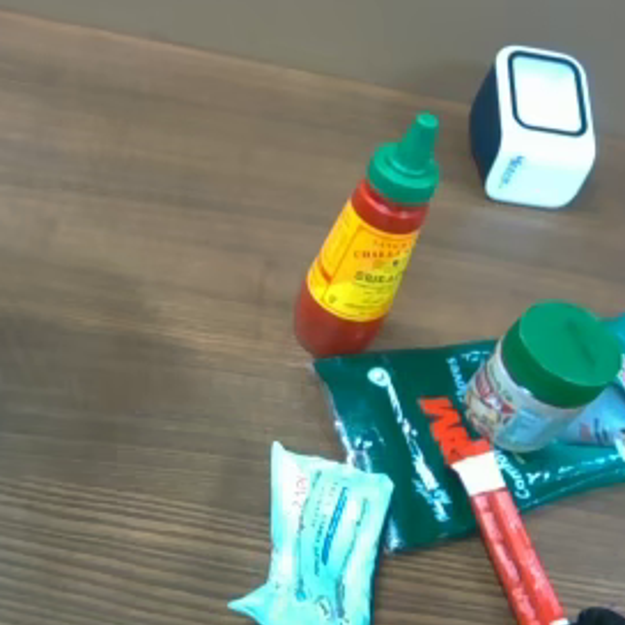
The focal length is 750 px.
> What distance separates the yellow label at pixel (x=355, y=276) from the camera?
About 468 mm.
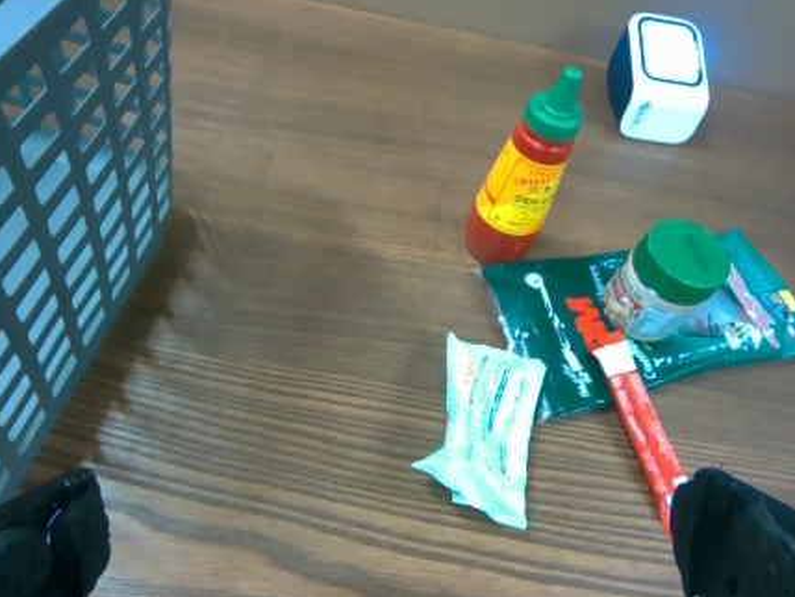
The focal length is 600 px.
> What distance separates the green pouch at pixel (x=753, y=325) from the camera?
About 520 mm.
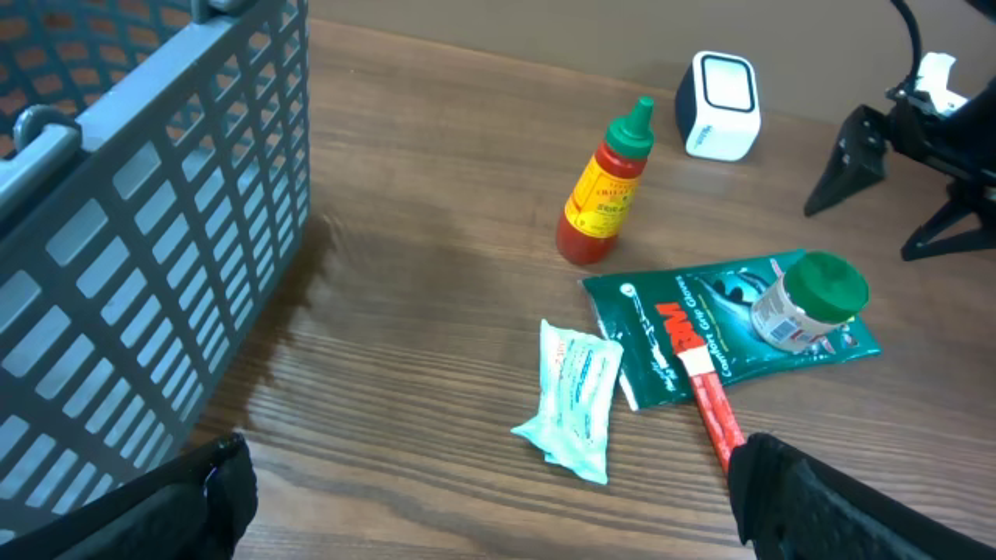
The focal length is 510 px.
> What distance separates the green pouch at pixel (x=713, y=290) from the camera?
About 522 mm.
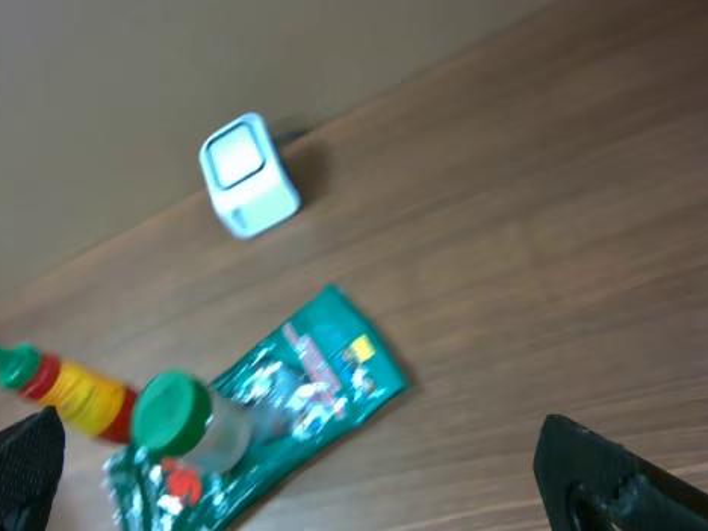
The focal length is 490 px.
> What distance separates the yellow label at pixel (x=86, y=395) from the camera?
About 453 mm.
